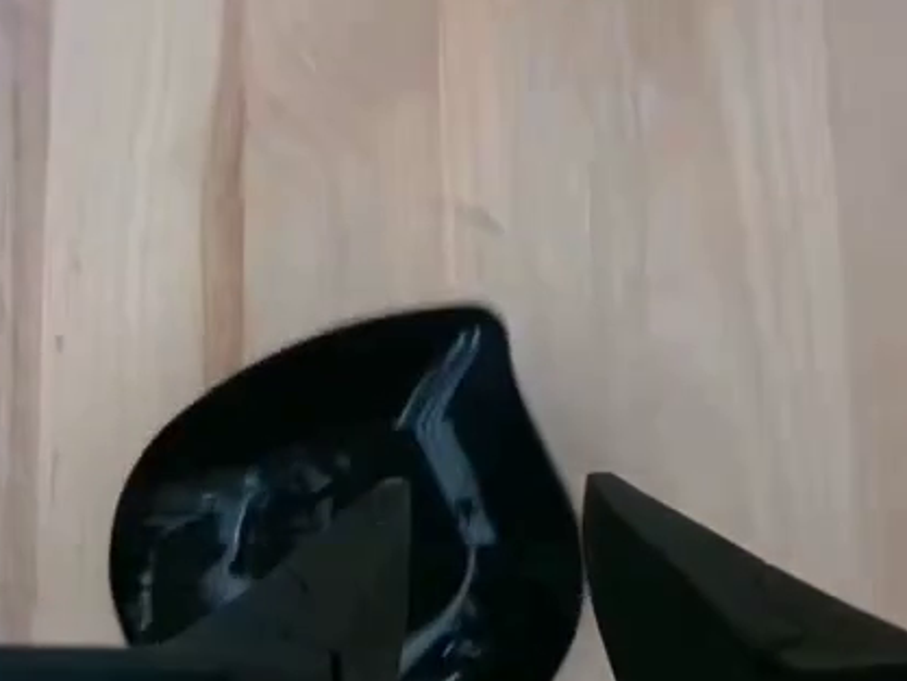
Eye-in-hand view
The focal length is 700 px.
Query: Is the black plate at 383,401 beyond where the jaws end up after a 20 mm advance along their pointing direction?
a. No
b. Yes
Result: b.
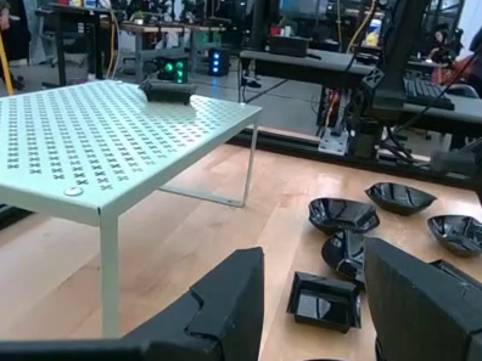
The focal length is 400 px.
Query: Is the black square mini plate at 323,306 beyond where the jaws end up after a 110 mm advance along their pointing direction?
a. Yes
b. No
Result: a.
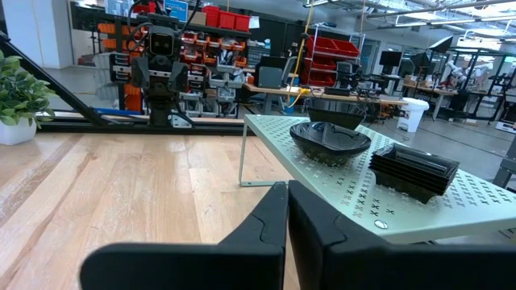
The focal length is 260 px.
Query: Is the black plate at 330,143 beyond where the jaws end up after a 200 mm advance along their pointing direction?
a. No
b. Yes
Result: a.
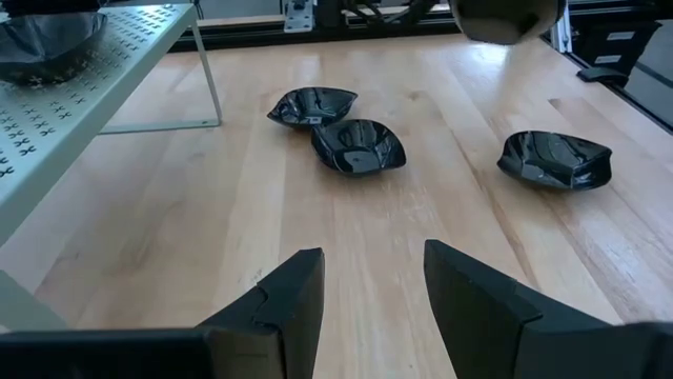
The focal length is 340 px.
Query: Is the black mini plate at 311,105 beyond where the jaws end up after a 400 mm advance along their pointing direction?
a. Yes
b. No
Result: b.
